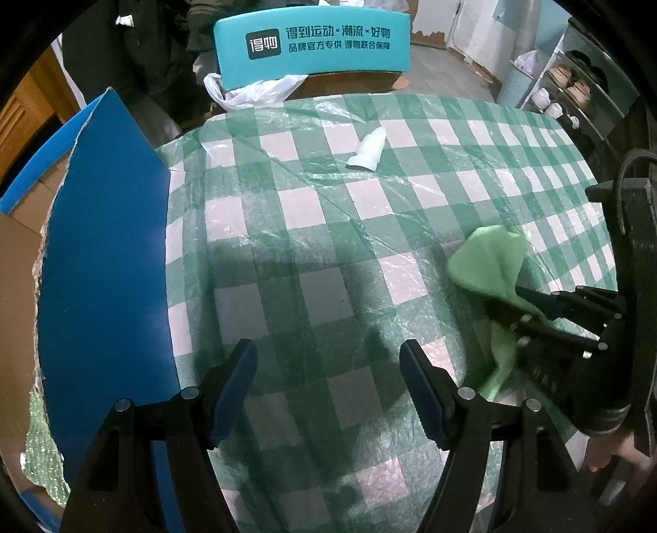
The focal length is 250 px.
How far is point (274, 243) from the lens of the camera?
0.169 meters

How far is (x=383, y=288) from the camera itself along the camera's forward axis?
0.174 meters

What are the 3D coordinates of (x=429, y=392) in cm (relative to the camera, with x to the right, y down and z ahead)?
(3.6, 4.0, 7.6)

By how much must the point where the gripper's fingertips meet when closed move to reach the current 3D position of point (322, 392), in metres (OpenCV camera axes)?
(-0.003, 0.037, 0.013)

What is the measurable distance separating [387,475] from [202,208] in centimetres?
23.4

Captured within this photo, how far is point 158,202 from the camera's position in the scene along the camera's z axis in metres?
0.164

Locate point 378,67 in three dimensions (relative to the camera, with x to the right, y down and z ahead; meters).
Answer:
(0.094, -0.385, 0.337)

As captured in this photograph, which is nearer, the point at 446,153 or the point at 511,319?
the point at 511,319

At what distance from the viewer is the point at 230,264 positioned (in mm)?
157

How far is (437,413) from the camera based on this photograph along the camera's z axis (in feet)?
0.221

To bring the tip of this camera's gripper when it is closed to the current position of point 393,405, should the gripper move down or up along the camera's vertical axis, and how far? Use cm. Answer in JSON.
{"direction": "down", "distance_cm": 5.1}

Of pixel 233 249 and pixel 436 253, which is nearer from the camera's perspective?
pixel 233 249

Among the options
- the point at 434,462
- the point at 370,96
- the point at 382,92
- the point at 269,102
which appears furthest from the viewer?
the point at 382,92

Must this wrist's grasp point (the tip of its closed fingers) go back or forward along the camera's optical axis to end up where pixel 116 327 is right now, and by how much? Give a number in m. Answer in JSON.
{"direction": "back", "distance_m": 0.038}

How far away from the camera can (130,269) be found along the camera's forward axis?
11.7 cm

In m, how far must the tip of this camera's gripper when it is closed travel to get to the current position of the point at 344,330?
0.032

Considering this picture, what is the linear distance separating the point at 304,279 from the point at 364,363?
68 millimetres

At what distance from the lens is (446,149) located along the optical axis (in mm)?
217

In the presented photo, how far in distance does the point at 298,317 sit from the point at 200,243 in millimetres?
87

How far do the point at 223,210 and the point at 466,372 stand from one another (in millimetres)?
216

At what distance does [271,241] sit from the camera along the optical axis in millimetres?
169

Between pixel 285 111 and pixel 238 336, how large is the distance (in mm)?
204

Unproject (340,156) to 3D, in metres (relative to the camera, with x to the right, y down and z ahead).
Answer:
(0.012, -0.104, 0.202)

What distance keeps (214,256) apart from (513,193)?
0.302 meters

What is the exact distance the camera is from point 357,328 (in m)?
0.162

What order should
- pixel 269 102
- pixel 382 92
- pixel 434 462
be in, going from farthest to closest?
pixel 382 92 > pixel 269 102 > pixel 434 462

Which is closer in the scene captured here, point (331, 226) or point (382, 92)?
point (331, 226)
